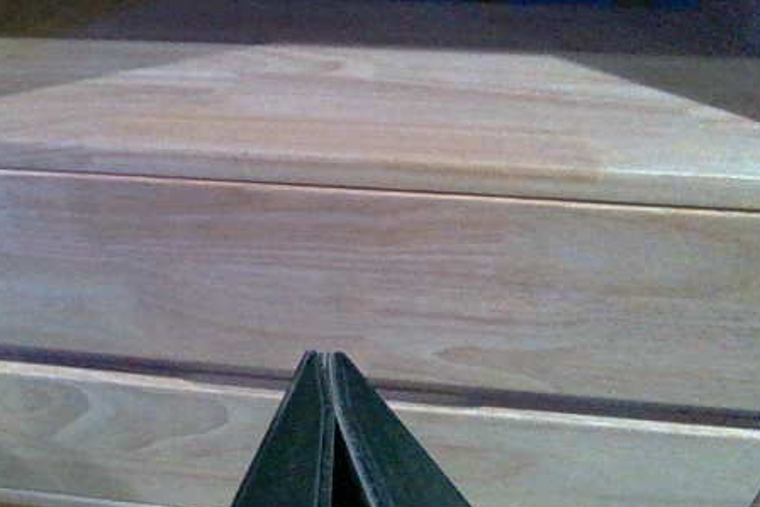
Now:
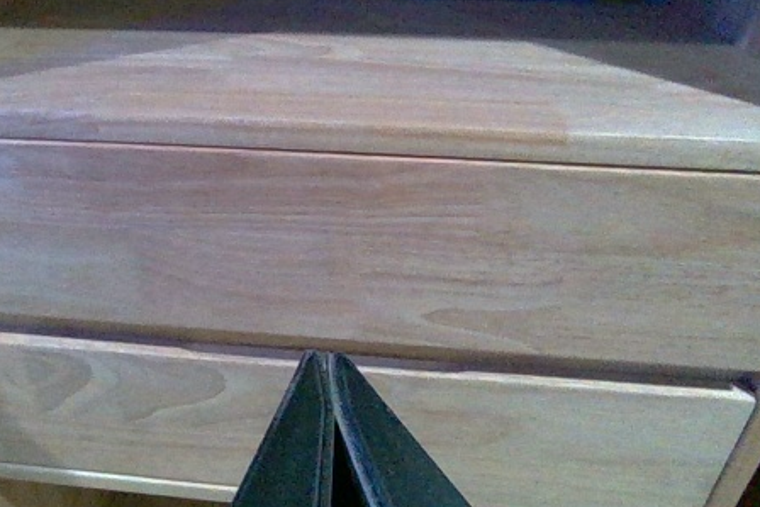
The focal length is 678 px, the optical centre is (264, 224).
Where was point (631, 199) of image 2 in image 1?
[664, 239]
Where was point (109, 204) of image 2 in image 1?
[105, 237]
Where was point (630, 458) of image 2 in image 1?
[651, 496]
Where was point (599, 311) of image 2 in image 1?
[624, 351]
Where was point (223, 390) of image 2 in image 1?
[226, 422]
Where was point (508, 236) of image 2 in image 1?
[529, 275]
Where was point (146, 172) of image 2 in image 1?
[144, 205]
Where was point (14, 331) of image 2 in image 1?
[8, 360]
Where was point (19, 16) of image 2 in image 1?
[12, 23]
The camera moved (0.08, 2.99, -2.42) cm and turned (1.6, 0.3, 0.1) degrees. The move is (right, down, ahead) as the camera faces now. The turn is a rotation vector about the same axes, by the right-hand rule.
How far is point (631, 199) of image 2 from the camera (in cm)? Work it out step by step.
Match in image 1: (664, 239)
Lens distortion: small
Without the rotation = (664, 239) rotated by (-1.6, -0.3, -0.1) degrees = (660, 257)
Disparity in y = 257 - 199 = 58 px
Pixels from centre = 257 - 224 = 33 px
Depth = (focal length × move down - pixels from centre × move ahead) / disparity = (678 × 2.99 - 33 × (-2.42)) / 58 = (2027.22 - (-79.86)) / 58 = 2107.08 / 58 = 36.3 cm
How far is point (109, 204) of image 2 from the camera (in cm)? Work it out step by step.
Match in image 1: (105, 237)
Lens distortion: small
Without the rotation = (105, 237) rotated by (-1.6, -0.3, -0.1) degrees = (101, 256)
Disparity in y = 256 - 204 = 52 px
Pixels from centre = 256 - 224 = 32 px
Depth = (focal length × move down - pixels from centre × move ahead) / disparity = (678 × 2.99 - 32 × (-2.42)) / 52 = (2027.22 - (-77.44)) / 52 = 2104.66 / 52 = 40.5 cm
